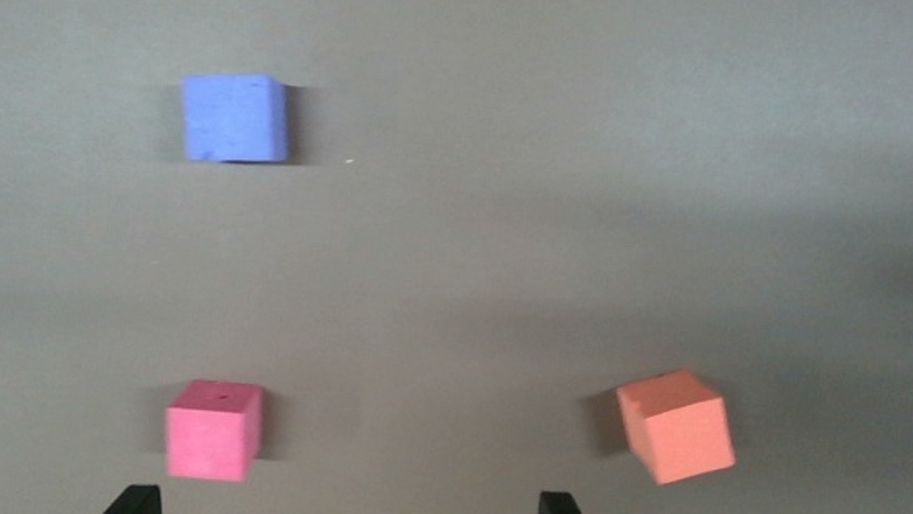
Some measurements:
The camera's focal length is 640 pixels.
Sweeping your eyes across the image from left to right, which do you reach first, the block at (215, 417) or the small matte orange foam-like cube at (676, 427)? -> The block.
Suppose the planner mirrors the frame horizontally. Which side, right or left, holds the block at (215, 417)? -> Right.
Tapping the small matte orange foam-like cube at (676, 427) on its right edge sends it which way, away from the centre or toward the centre of the image? -> Toward the centre.
